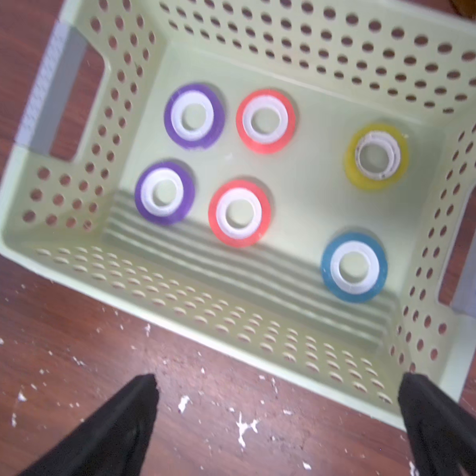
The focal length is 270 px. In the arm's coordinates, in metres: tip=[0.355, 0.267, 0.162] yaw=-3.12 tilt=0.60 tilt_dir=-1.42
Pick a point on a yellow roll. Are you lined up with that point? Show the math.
Yellow roll: at (368, 184)
Where the gripper would land if it went straight down: (286, 332)
Gap right in the picture ≈ 0.070 m
Gap up in the picture ≈ 0.114 m
Picture right, in the arm's axes = (cos(yaw), sin(yaw)) = (cos(-3.12), sin(-3.12)) = (-1.000, -0.022)
Picture up, in the arm's axes = (-sin(yaw), cos(yaw)) = (0.022, -1.000)
Move = gap right · picture right + gap up · picture up = 0.070 · (-1.000, -0.022) + 0.114 · (0.022, -1.000) = (-0.067, -0.116) m
Goal = tip + move = (0.355, 0.267) + (-0.067, -0.116) = (0.288, 0.151) m
Distance to move = √((-0.067)² + (-0.116)²) = 0.134 m
Lined up (within 0.02 m)? 0.134 ≥ 0.02, so no
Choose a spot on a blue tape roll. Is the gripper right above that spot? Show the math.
Blue tape roll: at (357, 242)
Where the gripper would land if it went straight down: (286, 332)
Gap right in the picture ≈ 0.060 m
Gap up in the picture ≈ 0.067 m
Picture right, in the arm's axes = (cos(yaw), sin(yaw)) = (cos(-3.12), sin(-3.12)) = (-1.000, -0.022)
Picture up, in the arm's axes = (-sin(yaw), cos(yaw)) = (0.022, -1.000)
Move = gap right · picture right + gap up · picture up = 0.060 · (-1.000, -0.022) + 0.067 · (0.022, -1.000) = (-0.059, -0.068) m
Goal = tip + move = (0.355, 0.267) + (-0.059, -0.068) = (0.296, 0.199) m
Distance to move = √((-0.059)² + (-0.068)²) = 0.090 m
Lined up (within 0.02 m)? 0.090 ≥ 0.02, so no
